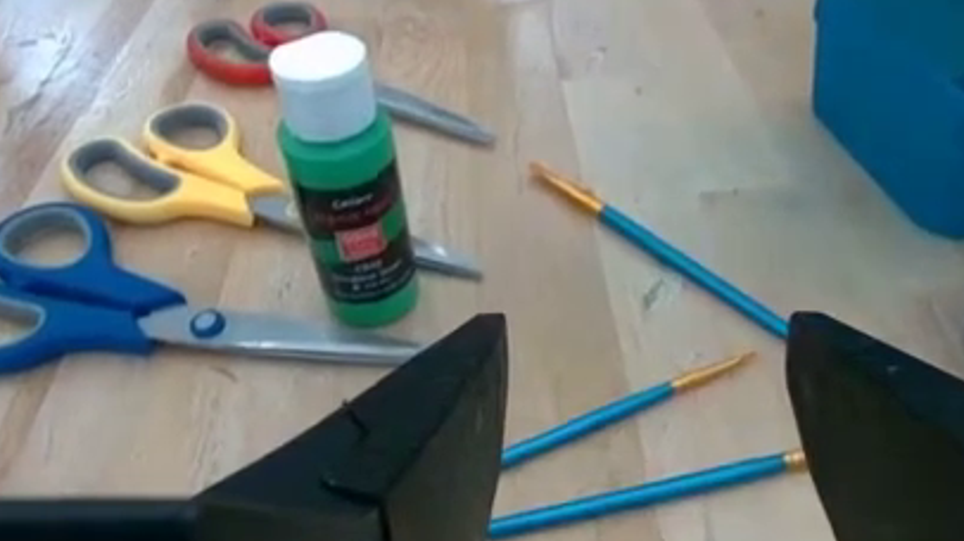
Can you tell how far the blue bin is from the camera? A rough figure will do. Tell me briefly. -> About 38 cm.
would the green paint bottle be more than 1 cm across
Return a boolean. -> true
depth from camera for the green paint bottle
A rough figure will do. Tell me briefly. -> It's about 22 cm away.
